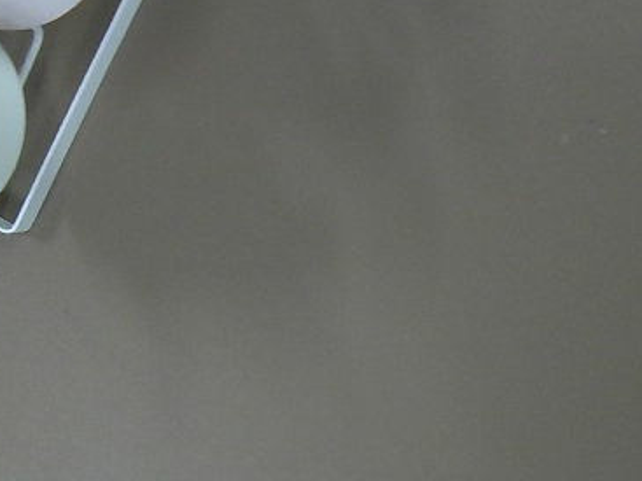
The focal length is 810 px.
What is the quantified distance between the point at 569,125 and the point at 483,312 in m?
0.086

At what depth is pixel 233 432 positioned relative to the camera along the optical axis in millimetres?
365

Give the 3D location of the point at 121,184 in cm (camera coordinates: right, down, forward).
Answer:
(-8.8, -2.5, 36.6)

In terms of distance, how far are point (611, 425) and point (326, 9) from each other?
21.6 cm

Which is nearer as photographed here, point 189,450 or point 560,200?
point 560,200

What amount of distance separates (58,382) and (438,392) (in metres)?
0.174

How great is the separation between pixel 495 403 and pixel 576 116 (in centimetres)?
12.6

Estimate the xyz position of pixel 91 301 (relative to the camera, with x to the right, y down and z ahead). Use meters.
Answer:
(-0.104, 0.028, 0.370)

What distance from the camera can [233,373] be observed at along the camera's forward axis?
364mm

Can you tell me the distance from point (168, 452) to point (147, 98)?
159 mm

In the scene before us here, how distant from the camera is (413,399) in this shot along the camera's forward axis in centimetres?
35.5

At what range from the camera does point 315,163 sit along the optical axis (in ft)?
1.165

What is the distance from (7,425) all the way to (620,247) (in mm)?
287

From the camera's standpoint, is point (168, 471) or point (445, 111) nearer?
point (445, 111)

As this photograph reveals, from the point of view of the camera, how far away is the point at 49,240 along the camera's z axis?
0.371 meters

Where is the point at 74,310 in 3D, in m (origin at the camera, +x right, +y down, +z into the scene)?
(-0.112, 0.032, 0.372)

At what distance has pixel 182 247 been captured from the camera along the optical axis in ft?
1.194

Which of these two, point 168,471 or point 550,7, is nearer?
point 550,7

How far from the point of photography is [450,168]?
1.142 feet

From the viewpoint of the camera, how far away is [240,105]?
358 millimetres

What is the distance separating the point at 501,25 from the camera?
0.343 metres
